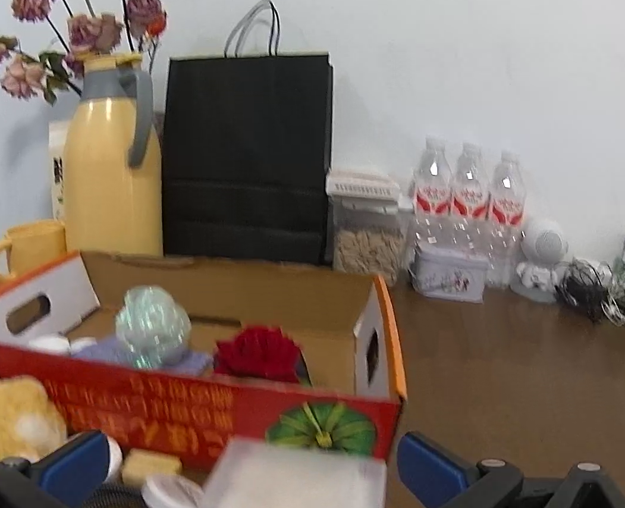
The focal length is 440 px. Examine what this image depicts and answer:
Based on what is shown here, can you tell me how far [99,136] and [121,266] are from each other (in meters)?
0.187

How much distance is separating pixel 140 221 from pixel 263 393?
1.342 feet

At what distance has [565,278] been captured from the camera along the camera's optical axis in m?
0.666

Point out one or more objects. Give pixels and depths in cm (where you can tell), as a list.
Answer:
- tin (448,273): 60.5 cm
- red flower (257,353): 26.0 cm
- tan block (150,466)
- clear plastic box (296,496)
- white lid (168,493): 18.3 cm
- shiny pale-green ball (153,326): 32.0 cm

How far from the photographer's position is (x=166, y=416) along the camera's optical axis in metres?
0.221

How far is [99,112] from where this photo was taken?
504mm

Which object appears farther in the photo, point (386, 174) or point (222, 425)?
point (386, 174)

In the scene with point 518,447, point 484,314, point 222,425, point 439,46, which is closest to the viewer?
point 222,425

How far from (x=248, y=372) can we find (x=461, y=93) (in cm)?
61.2

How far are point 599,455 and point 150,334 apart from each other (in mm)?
374

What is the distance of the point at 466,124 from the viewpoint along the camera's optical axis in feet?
2.244

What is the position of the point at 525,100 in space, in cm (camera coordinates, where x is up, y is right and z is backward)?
(27.0, 36.3, -65.8)

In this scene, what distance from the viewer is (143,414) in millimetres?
223

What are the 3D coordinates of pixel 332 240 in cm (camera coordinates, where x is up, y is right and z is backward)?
(2.1, 2.9, -65.4)

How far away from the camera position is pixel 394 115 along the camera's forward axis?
0.697 meters

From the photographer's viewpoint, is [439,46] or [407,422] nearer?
[407,422]

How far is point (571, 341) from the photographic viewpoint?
1.646 ft

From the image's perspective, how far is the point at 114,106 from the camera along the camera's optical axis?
20.01 inches
